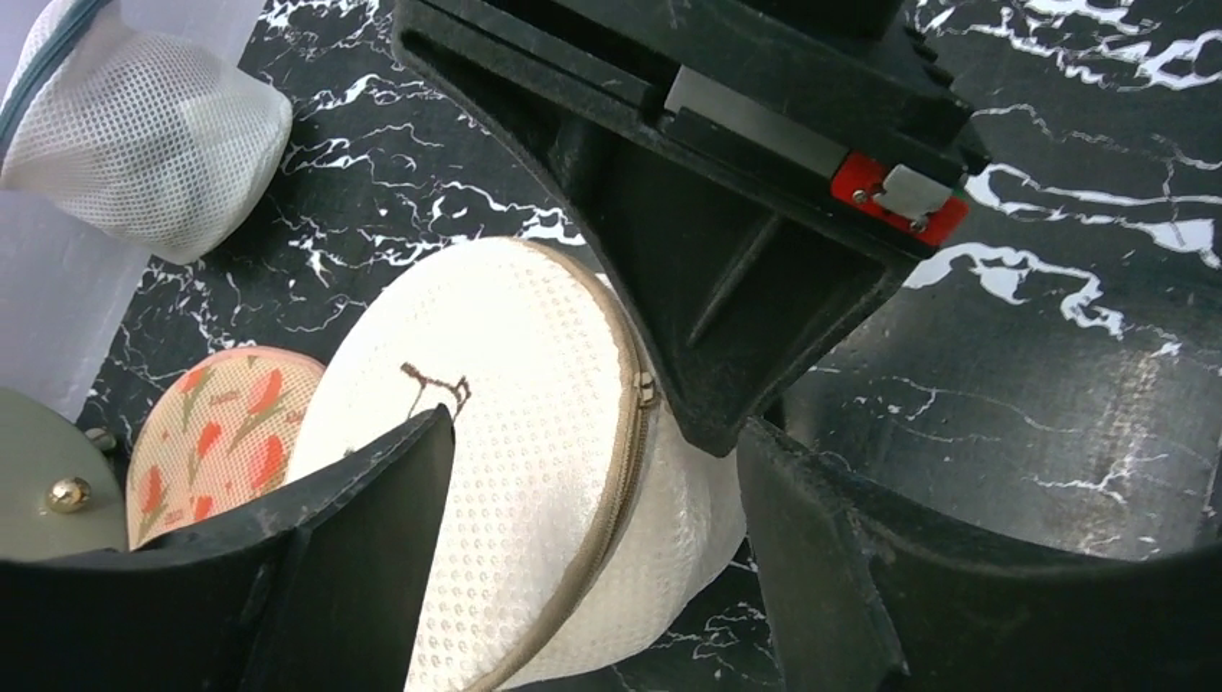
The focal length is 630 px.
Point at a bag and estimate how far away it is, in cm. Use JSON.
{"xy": [141, 130], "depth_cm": 38.3}
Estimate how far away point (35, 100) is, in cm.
34.9
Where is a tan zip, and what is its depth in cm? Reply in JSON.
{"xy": [613, 512], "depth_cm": 15.6}
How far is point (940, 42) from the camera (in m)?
0.294
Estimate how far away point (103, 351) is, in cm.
53.2
